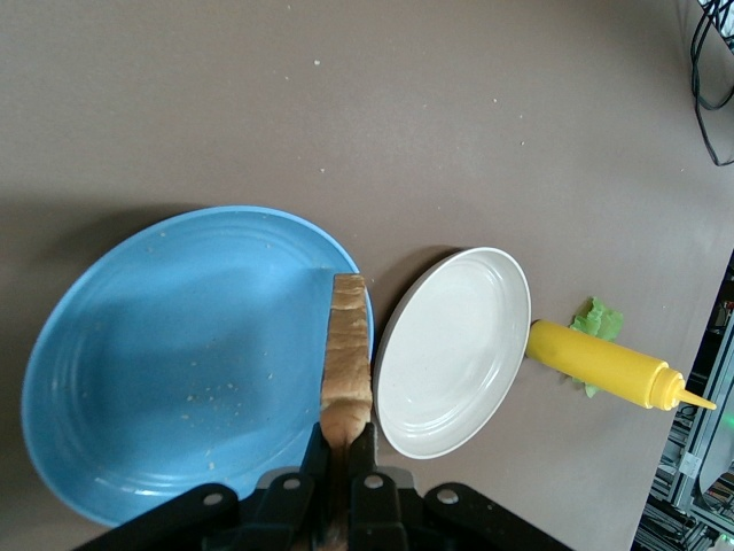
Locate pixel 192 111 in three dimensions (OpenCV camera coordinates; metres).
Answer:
(-0.093, -0.088, 0.231)

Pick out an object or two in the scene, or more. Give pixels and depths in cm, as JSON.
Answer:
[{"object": "blue plate", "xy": [150, 367], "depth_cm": 24.4}, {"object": "slice", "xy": [345, 356], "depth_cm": 16.9}]

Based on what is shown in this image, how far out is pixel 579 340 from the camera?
47.5cm

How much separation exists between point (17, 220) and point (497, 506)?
22.5 cm

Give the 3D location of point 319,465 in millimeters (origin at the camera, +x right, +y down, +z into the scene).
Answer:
(-15, 54, 130)

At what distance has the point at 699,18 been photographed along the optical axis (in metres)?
0.578

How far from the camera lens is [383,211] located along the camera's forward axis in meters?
0.329

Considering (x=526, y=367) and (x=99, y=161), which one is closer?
(x=99, y=161)

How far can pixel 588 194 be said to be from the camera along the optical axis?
51.5cm

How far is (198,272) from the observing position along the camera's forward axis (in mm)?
244

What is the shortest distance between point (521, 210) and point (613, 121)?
0.185 m

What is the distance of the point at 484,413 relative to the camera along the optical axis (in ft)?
1.503

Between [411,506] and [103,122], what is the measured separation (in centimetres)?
21.3

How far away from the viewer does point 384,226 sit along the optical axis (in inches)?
13.12

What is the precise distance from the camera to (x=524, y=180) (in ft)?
1.406

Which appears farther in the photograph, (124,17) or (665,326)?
(665,326)

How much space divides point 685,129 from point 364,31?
594 millimetres

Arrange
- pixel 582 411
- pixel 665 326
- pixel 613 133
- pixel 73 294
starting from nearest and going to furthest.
pixel 73 294
pixel 613 133
pixel 582 411
pixel 665 326
